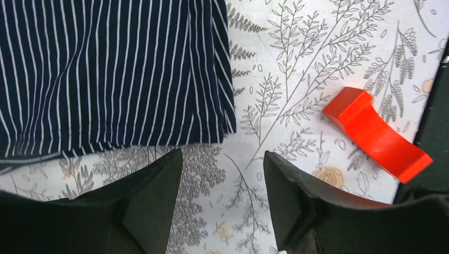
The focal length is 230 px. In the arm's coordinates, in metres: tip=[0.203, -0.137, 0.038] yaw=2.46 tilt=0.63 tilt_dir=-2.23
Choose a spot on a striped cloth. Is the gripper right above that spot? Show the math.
Striped cloth: pixel (116, 68)
Going straight down, the gripper lands at: (223, 143)
Gap right in the picture ≈ -0.076 m
Gap up in the picture ≈ 0.057 m
Picture right, in the arm's axes = (cos(yaw), sin(yaw)) = (cos(2.46), sin(2.46)) = (-0.777, 0.630)
Picture up, in the arm's axes = (-sin(yaw), cos(yaw)) = (-0.630, -0.777)
Move = gap right × picture right + gap up × picture up = -0.076 × (-0.777, 0.630) + 0.057 × (-0.630, -0.777) = (0.023, -0.092) m
Target = tip + move = (0.203, -0.137) + (0.023, -0.092) = (0.226, -0.229) m
Distance to move = √(0.023² + (-0.092)²) = 0.095 m
Lined up (within 0.02 m)? 0.095 ≥ 0.02, so no
